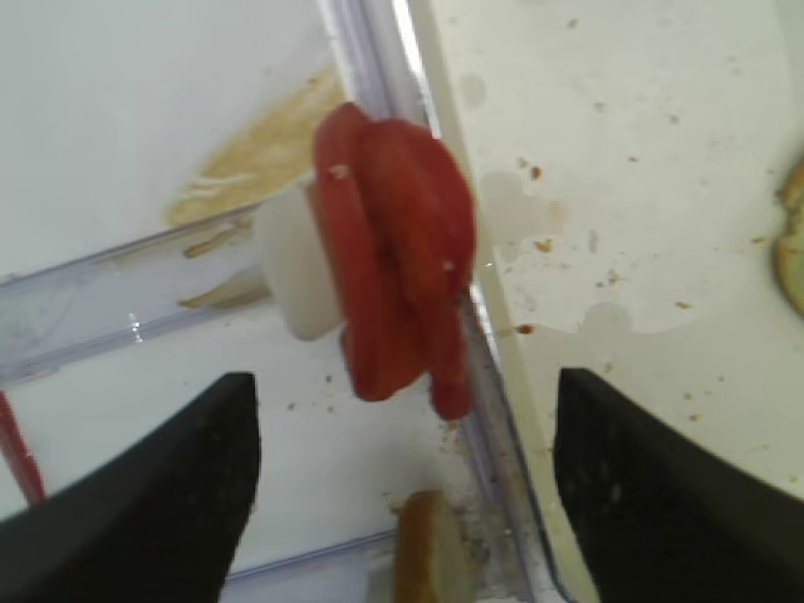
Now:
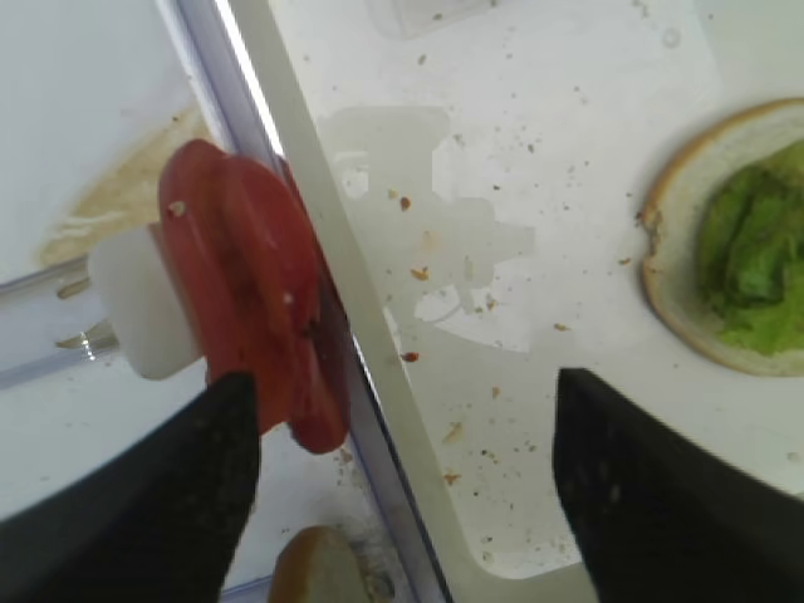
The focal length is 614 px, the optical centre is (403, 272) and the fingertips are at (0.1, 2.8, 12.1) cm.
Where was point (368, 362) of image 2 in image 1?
[494, 332]
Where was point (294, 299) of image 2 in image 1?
[454, 267]
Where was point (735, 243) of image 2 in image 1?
out of view
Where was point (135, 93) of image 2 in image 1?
[274, 53]
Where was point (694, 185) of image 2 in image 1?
out of view
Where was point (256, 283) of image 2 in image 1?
[397, 249]
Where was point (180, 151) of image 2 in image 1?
[334, 113]
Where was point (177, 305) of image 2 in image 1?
[326, 269]
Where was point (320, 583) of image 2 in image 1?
[440, 544]
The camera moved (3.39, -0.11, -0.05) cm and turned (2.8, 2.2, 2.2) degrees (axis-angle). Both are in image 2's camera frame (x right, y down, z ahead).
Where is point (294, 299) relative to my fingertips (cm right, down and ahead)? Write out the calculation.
Same point in image 1: (454, 267)
Lens distortion: small
Corrected for the turn = (454, 267) rotated by (-2.8, -2.2, -2.2) degrees = (431, 295)
Shift in x = 431 - 294 = 137 px
Pixels from centre = 431 - 403 = 28 px
Depth = (focal length * move right - pixels from centre * move ahead) / shift = (614 * 3.39 - 28 * (-0.05)) / 137 = (2081.46 - (-1.4)) / 137 = 2082.86 / 137 = 15.2 cm
Right of the camera = (x - centre x) * depth / focal length = (294 - 403) * 15.2 / 614 = -2.7 cm
Down from the camera = (y - centre y) * depth / focal length = (299 - 272) * 15.2 / 614 = 0.7 cm
From the fingertips = (right, down, depth) - fingertips = (-2.7, 0.7, 15.2) - (0.1, 2.8, 12.1) = (-2.8, -2.1, 3.1) cm
If I closed now, would that point be between the fingertips? no
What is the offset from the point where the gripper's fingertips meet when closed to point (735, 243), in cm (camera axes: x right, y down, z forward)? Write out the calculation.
Same point in image 1: out of view, so can't triangulate
Depth by eye ≈ 17.6 cm
Right of the camera = (x - centre x) * depth / focal length = (735 - 403) * 17.6 / 614 = 9.5 cm
Down from the camera = (y - centre y) * depth / focal length = (243 - 272) * 17.6 / 614 = -0.8 cm
From the fingertips = (right, down, depth) - fingertips = (9.5, -0.8, 17.6) - (0.1, 2.8, 12.1) = (9.4, -3.6, 5.5) cm
If I closed now, would that point be between the fingertips? no
